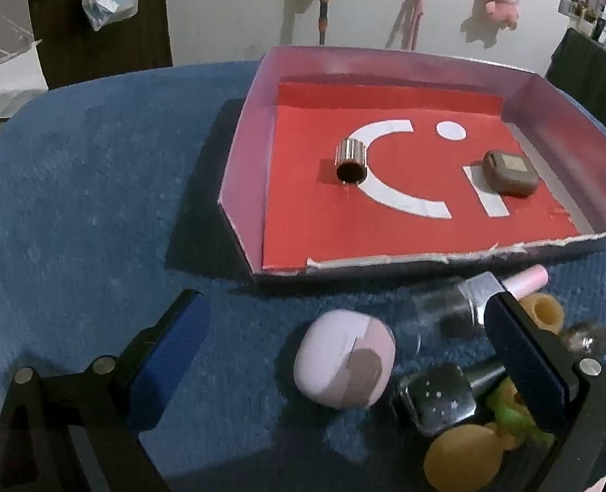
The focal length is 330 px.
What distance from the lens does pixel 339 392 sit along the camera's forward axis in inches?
5.59

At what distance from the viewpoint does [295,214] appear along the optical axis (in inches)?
9.15

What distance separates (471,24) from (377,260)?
1453 mm

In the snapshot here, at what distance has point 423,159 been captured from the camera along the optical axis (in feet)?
0.91

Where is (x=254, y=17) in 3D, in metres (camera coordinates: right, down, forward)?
(-0.231, -0.934, 1.147)

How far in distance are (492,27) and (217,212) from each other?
1.49 meters

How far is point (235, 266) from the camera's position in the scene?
0.21 m

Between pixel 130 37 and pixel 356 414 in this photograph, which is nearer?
pixel 356 414

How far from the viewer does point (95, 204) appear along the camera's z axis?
0.792 ft

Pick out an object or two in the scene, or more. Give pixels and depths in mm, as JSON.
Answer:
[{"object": "lilac rounded earbud case", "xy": [345, 365], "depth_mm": 147}]

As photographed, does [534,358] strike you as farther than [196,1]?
No

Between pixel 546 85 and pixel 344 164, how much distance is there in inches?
10.60

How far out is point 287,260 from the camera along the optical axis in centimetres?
20.8

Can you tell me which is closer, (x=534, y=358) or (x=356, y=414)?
(x=534, y=358)

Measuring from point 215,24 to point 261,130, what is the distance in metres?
1.30

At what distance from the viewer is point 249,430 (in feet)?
0.49

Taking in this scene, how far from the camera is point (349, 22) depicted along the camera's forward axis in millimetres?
1132

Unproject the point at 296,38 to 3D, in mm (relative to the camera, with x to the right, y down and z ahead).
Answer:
(-49, -866, 1216)
